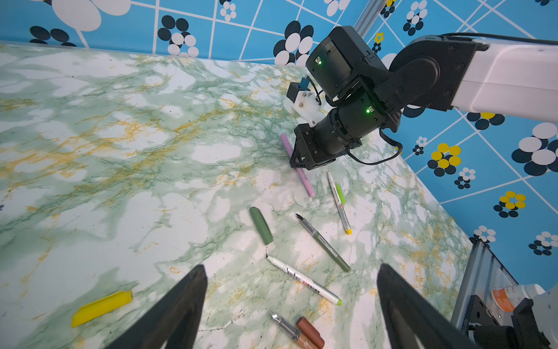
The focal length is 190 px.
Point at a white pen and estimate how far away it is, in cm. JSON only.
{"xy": [302, 279], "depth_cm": 28.2}
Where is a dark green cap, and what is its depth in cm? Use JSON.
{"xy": [260, 226], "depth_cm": 29.6}
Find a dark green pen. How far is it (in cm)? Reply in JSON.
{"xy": [324, 245], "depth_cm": 32.9}
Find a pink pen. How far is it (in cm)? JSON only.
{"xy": [304, 181], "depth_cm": 38.3}
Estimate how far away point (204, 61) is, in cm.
45.4
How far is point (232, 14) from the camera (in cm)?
45.6
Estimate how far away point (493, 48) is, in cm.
16.9
